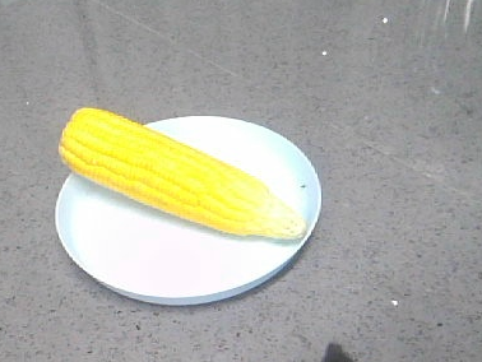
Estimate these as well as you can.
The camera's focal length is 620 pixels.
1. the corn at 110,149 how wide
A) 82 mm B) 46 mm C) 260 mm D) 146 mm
B
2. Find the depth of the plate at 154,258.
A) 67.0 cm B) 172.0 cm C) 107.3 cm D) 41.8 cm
D
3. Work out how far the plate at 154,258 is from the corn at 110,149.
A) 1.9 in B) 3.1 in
B
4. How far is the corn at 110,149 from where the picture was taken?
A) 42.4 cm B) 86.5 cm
A
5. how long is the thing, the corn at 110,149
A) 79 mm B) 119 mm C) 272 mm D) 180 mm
D
